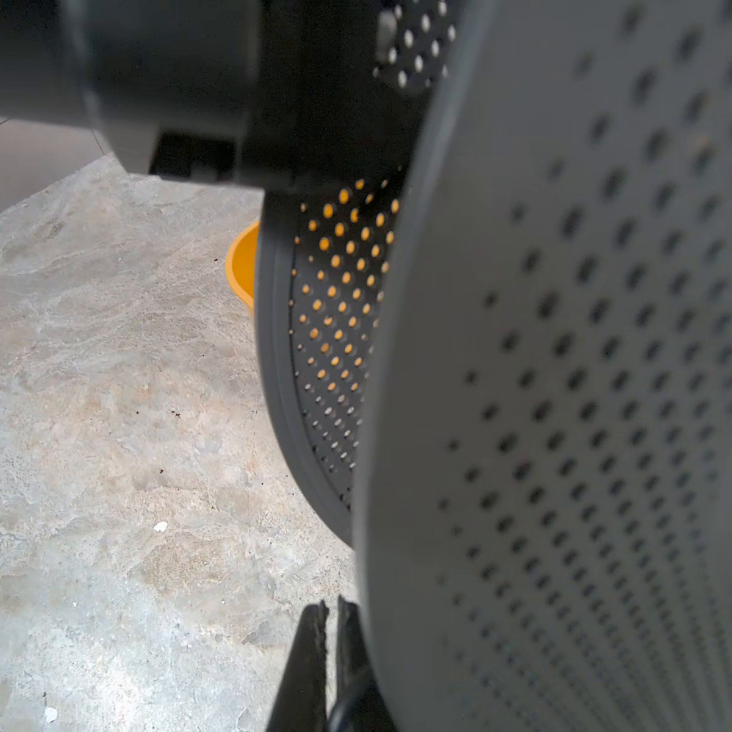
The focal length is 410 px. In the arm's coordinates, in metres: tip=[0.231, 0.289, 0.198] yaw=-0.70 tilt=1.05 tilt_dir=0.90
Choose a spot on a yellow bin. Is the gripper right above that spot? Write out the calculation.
Yellow bin: at (234, 268)
Spot straight below the gripper: (345, 661)
Gap right in the image ≈ -0.080 m
Gap up in the image ≈ 0.244 m
Image right, in the arm's axes = (cos(yaw), sin(yaw)) = (cos(-0.70), sin(-0.70)) = (0.765, -0.644)
Image up, in the arm's axes = (-sin(yaw), cos(yaw)) = (0.644, 0.765)
Move = gap right × image right + gap up × image up = -0.080 × (0.765, -0.644) + 0.244 × (0.644, 0.765) = (0.096, 0.238) m
Goal = tip + move = (0.231, 0.289) + (0.096, 0.238) = (0.327, 0.527) m
Distance to move = √(0.096² + 0.238²) = 0.257 m
Lined up (within 0.02 m)? 0.257 ≥ 0.02, so no
